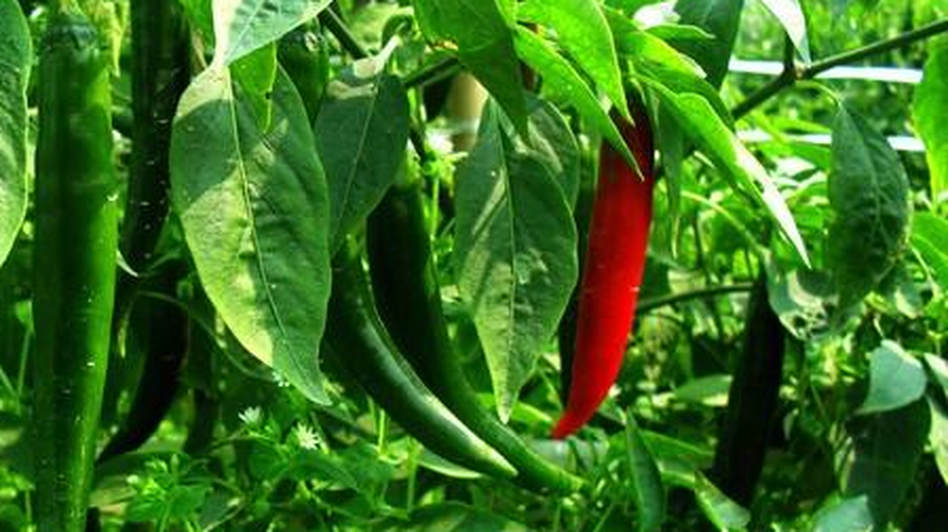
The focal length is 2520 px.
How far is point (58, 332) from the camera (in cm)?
69.5
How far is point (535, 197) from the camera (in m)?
0.77
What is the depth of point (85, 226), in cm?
69.1
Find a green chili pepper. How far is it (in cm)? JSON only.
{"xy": [66, 273], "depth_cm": 69.1}
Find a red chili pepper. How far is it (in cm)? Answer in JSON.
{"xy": [609, 271], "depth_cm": 86.8}
